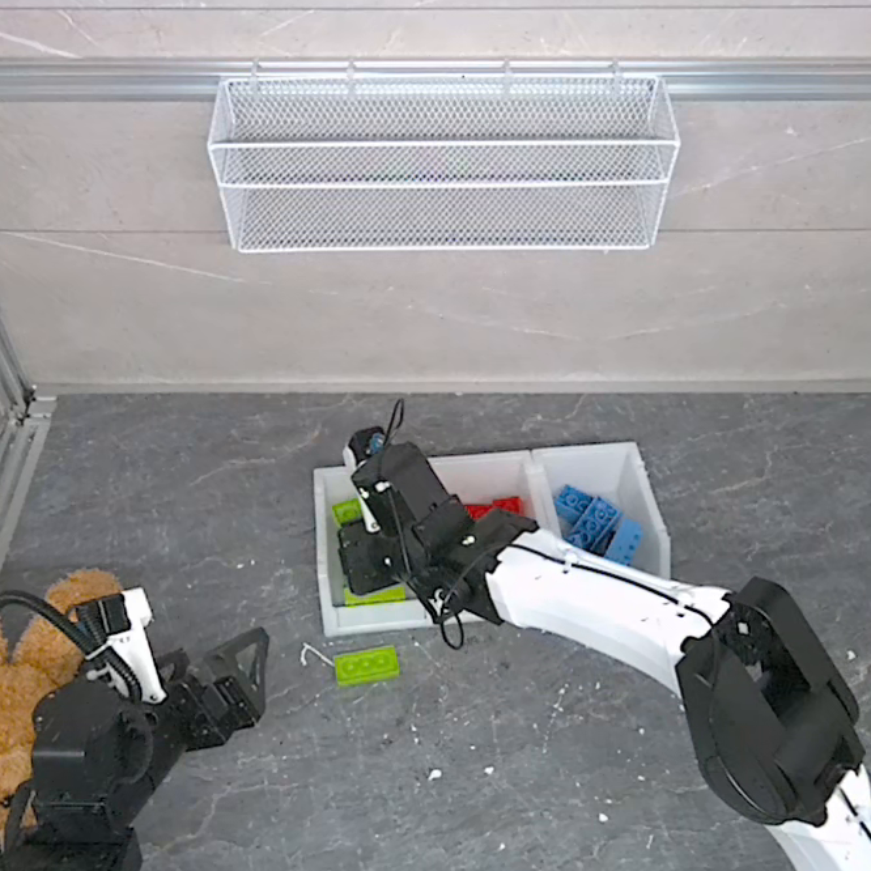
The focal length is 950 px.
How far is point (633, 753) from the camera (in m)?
0.924
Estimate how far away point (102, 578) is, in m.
0.974
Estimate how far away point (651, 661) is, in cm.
61.3
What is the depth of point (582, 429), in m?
1.199
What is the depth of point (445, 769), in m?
0.912
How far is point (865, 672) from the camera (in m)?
0.979
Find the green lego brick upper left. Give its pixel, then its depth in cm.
(383, 663), 97.8 cm
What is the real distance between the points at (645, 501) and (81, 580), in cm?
59.5
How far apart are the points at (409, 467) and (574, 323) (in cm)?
50.6
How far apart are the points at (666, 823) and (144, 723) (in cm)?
48.1
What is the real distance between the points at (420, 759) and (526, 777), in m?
0.103
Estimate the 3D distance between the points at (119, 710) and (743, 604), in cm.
41.9
